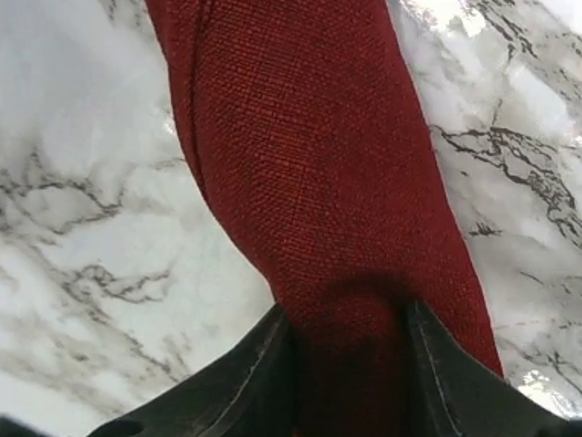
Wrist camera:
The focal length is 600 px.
| end effector tip to the cloth near (x=304, y=133) distance | 5 cm |
